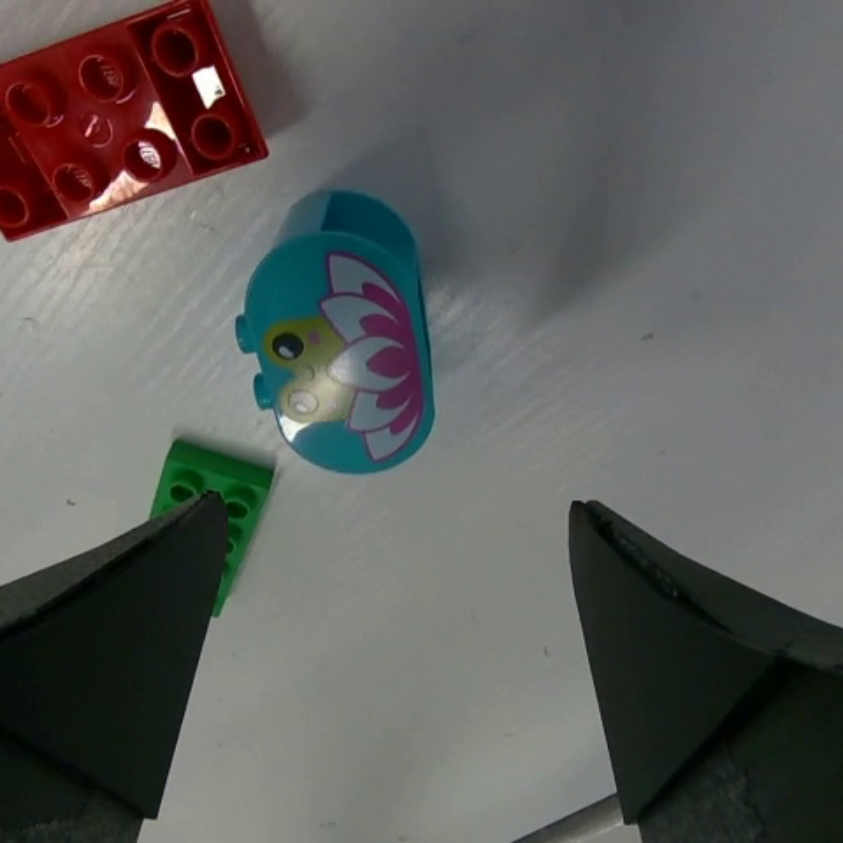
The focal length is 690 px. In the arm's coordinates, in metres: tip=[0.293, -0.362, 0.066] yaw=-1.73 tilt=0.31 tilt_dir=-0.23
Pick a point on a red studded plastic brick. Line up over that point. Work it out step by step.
Red studded plastic brick: pixel (92, 113)
Going straight down, the gripper lands at: (397, 446)
Error right in the picture ≈ -0.061 m
Error up in the picture ≈ 0.074 m
Picture right, in the arm's axes = (cos(yaw), sin(yaw)) = (cos(-1.73), sin(-1.73)) = (-0.159, -0.987)
Picture up, in the arm's axes = (-sin(yaw), cos(yaw)) = (0.987, -0.159)
Move = error right × picture right + error up × picture up = -0.061 × (-0.159, -0.987) + 0.074 × (0.987, -0.159) = (0.083, 0.048) m
Target = tip + move = (0.293, -0.362) + (0.083, 0.048) = (0.376, -0.314) m
Distance to move = √(0.083² + 0.048²) = 0.096 m
Lined up before the move (within 0.02 m)? 0.096 ≥ 0.02, so no
